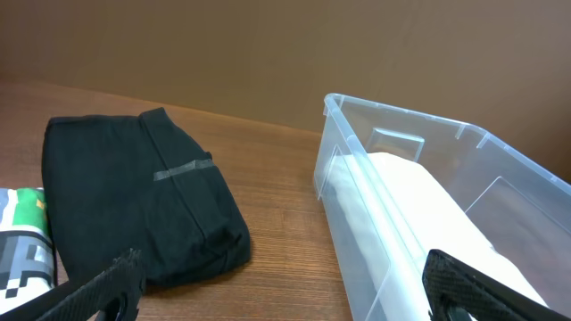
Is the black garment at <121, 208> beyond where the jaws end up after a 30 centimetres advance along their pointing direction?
no
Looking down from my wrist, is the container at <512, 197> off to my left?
no
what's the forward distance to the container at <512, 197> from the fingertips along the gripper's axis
approx. 25.6 centimetres
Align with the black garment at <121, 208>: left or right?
left
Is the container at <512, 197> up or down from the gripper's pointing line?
down
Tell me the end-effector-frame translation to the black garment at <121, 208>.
15.7 centimetres to the left / 8.9 centimetres down / 15.6 centimetres forward
